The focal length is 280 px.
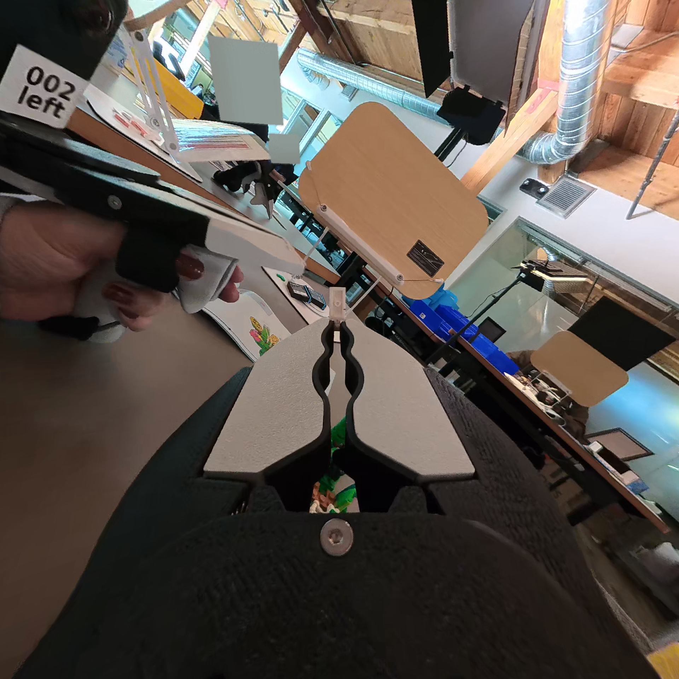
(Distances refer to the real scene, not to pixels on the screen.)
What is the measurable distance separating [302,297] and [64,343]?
39.8 centimetres

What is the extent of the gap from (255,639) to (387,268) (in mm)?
534

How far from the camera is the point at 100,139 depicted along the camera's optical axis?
406 mm

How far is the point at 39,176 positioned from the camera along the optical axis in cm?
11.7

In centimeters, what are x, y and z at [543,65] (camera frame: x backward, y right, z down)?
(-231.8, 165.6, -223.2)

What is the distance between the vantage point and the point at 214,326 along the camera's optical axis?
0.309 meters

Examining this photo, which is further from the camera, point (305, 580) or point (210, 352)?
point (210, 352)

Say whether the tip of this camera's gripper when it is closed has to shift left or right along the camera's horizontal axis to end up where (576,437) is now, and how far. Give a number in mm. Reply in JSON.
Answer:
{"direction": "right", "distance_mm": 1545}

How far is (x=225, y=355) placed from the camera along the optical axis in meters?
0.286

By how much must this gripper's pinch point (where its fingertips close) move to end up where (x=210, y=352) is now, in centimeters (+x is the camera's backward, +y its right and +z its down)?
(-12.9, -12.3, 2.0)

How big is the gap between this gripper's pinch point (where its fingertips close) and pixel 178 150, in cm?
56.6

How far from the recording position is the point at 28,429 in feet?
0.453

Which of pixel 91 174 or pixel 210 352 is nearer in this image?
pixel 91 174

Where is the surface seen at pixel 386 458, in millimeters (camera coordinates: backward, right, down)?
(-67, 11, 28)

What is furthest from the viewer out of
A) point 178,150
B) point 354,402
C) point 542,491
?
point 178,150

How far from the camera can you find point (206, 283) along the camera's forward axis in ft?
0.524

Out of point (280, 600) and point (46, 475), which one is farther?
point (46, 475)

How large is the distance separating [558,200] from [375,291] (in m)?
2.933

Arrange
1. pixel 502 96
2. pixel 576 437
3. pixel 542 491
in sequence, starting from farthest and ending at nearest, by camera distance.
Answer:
pixel 576 437 > pixel 502 96 > pixel 542 491

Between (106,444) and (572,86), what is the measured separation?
3.185 m

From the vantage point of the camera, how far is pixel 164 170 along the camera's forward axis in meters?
0.470

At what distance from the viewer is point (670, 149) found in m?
2.758

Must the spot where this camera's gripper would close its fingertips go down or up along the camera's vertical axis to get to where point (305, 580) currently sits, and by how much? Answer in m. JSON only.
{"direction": "down", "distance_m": 0.046}

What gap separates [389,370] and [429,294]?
510mm

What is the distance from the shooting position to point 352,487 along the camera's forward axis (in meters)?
0.215

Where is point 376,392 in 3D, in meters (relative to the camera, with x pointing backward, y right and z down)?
(-0.086, 0.011, 0.016)

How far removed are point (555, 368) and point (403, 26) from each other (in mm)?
4567
